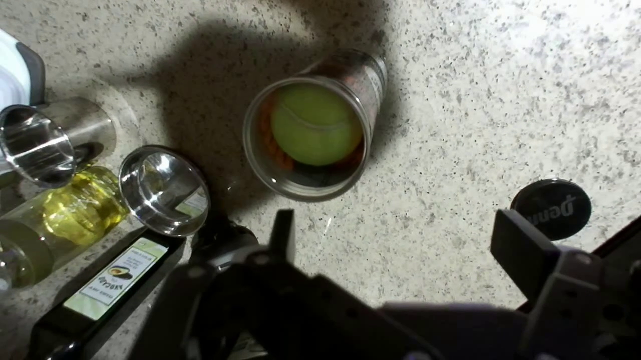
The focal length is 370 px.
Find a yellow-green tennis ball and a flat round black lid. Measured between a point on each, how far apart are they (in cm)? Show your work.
Yellow-green tennis ball: at (315, 124), depth: about 22.7 cm
Flat round black lid: at (553, 207), depth: about 40.7 cm
Offset in the image plane: about 26.8 cm
Depth offset = 40.7 - 22.7 = 18.0 cm
Distance = sqrt(offset in the image plane^2 + depth offset^2) = sqrt(26.8^2 + 18.0^2) = 32.3 cm
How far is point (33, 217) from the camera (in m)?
0.42
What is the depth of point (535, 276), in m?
0.13
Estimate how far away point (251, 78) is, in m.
0.43
